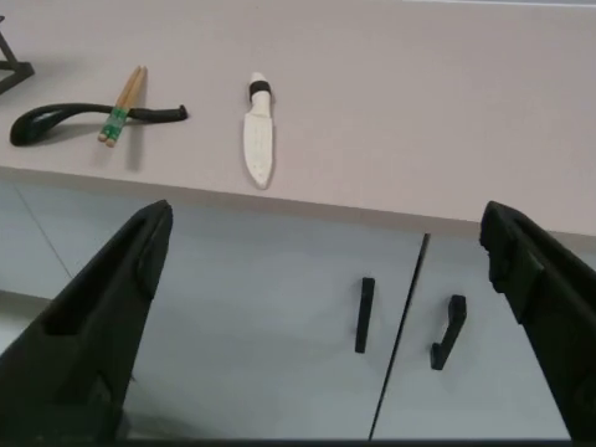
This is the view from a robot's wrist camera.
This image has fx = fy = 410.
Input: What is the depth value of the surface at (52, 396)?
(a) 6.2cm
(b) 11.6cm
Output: a
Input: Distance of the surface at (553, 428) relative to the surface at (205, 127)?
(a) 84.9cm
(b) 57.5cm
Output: b
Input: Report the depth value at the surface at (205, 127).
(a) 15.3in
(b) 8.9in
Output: a
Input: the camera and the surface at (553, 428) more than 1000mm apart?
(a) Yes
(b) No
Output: b
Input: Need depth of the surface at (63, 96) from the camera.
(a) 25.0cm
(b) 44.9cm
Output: b
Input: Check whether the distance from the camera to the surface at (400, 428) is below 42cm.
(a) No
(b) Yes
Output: a
